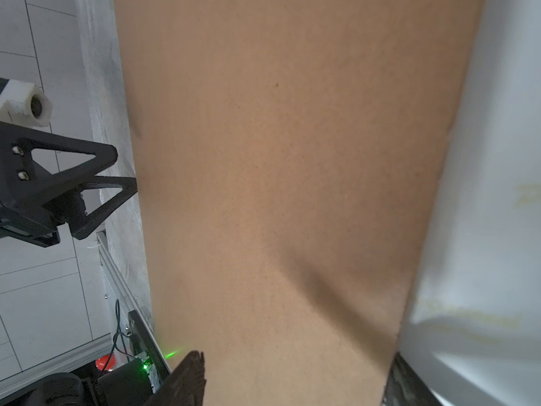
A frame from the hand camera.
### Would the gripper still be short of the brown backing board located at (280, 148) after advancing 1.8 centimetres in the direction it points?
yep

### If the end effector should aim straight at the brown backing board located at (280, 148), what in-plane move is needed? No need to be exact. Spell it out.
one centimetre left, six centimetres up

